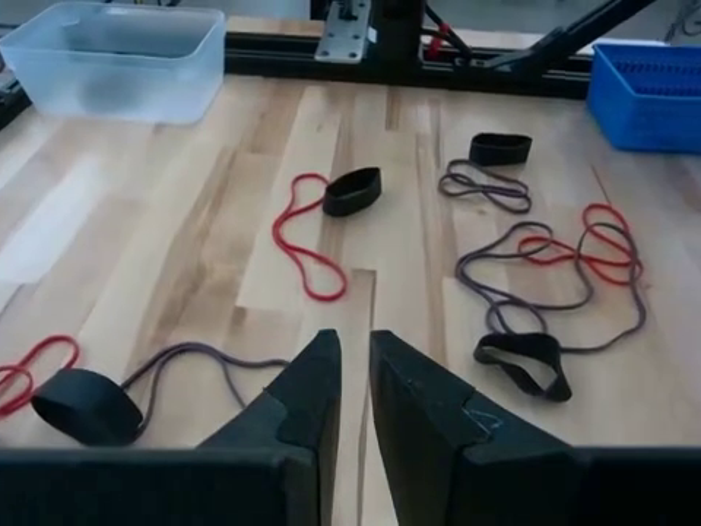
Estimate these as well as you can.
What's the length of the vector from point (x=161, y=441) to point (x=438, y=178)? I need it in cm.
28.8 centimeters
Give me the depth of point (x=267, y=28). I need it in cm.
58.7 centimeters
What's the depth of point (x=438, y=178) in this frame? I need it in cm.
40.1 centimeters
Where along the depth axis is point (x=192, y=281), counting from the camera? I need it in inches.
11.9 inches
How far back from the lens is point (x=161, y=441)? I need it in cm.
22.8 centimeters
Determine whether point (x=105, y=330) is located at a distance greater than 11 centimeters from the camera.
yes
